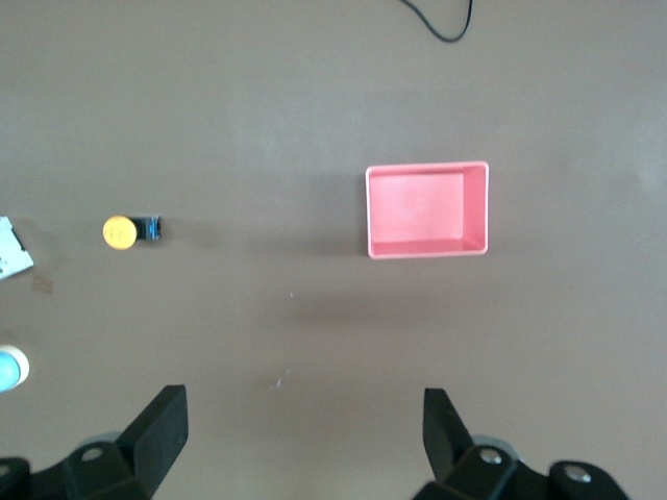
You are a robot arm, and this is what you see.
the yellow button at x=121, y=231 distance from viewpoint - 470 mm
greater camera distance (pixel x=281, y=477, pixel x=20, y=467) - pixel x=281, y=477
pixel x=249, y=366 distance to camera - 581 mm
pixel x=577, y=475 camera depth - 95 mm
